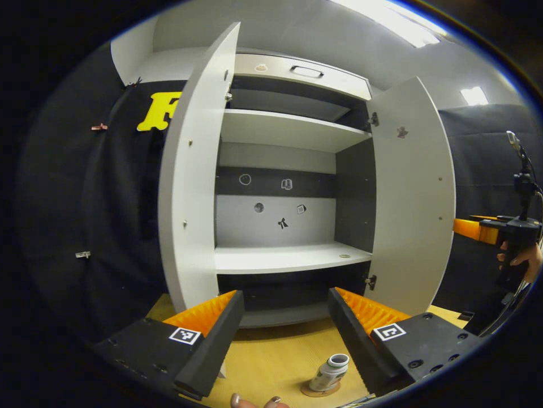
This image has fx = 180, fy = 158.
point (360, 270) camera distance = 55 cm
deeper of point (132, 154) and point (405, 317) = point (132, 154)
range to point (260, 173) = 66 cm
